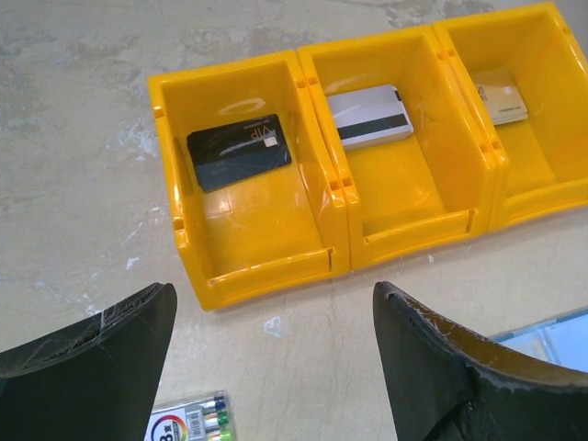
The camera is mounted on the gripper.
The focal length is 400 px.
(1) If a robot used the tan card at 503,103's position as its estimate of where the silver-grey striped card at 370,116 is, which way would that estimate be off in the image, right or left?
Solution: right
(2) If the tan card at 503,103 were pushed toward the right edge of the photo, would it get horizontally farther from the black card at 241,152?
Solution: yes
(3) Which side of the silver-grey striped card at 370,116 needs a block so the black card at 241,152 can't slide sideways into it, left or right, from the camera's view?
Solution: left
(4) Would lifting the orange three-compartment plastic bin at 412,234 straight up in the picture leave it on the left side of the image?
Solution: no
